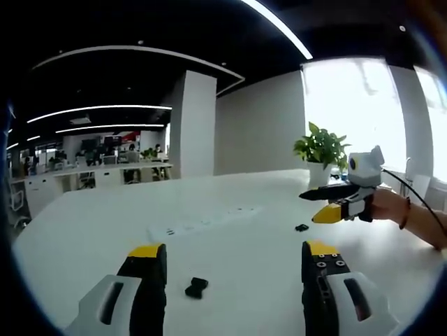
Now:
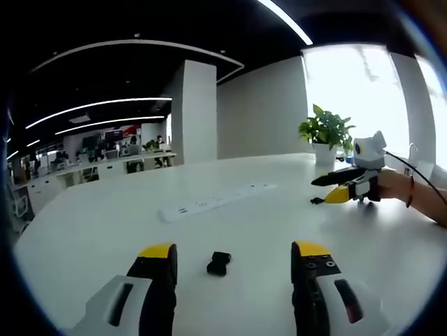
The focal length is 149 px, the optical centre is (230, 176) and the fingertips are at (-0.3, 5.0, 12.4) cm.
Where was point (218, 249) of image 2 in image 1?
[199, 274]
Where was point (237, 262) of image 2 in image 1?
[216, 287]
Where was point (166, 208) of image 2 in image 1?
[155, 229]
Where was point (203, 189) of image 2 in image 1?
[194, 209]
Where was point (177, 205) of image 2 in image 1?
[167, 225]
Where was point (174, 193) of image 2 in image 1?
[166, 210]
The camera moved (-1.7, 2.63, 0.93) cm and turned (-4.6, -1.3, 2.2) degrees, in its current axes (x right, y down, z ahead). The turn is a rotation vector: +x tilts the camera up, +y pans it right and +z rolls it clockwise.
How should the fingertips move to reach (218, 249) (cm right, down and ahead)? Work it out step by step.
Same point in image 1: (199, 274)
Lens distortion: too large to triangulate
Estimated depth ≈ 16.0 cm
Right of the camera ≈ -1.3 cm
Down from the camera ≈ 8.6 cm
Offset = (right, down, depth) - fingertips = (-1.3, 8.6, 16.0) - (-0.3, 5.0, 12.4) = (-1.0, 3.6, 3.6) cm
Between the fingers? no
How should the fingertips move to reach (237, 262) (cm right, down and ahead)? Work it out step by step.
Same point in image 1: (216, 287)
Lens distortion: too large to triangulate
Estimated depth ≈ 13.7 cm
Right of the camera ≈ 0.8 cm
Down from the camera ≈ 9.1 cm
Offset = (right, down, depth) - fingertips = (0.8, 9.1, 13.7) - (-0.3, 5.0, 12.4) = (1.1, 4.1, 1.3) cm
Between the fingers? no
